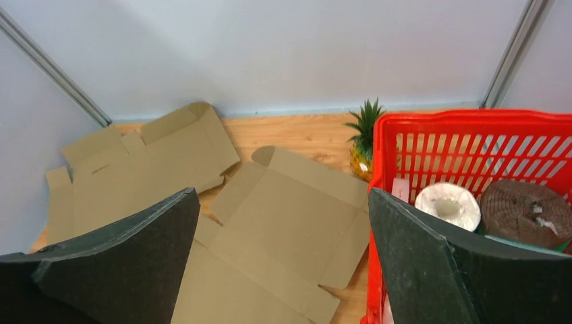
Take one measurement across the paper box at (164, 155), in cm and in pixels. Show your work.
Physical span ≈ 53.7 cm
Edge pixels: (50, 196), (226, 133)
Apparent span = sqrt((226 - 50)^2 + (196 - 133)^2) = 187 px
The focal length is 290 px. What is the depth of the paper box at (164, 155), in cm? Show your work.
Depth = focal length * physical span / apparent span = 290 * 53.7 / 187 = 83.3 cm
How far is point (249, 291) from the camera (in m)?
0.572
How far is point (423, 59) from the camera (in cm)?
67.1
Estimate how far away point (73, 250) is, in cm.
7.1
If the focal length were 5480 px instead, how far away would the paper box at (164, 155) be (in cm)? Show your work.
Depth = focal length * physical span / apparent span = 5480 * 53.7 / 187 = 1573.7 cm
